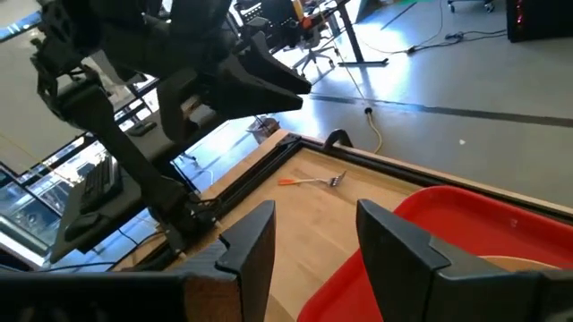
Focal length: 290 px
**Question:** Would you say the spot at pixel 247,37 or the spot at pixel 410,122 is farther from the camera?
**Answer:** the spot at pixel 410,122

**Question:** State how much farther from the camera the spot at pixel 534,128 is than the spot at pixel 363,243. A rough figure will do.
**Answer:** 1.5 metres

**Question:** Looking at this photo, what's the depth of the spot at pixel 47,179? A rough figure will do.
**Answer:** 2.7 metres

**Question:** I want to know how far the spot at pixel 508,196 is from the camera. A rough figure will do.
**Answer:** 0.4 metres

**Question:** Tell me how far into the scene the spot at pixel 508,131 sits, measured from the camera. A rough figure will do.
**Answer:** 1.7 metres

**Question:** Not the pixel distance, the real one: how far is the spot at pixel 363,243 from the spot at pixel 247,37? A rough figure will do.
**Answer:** 0.3 metres

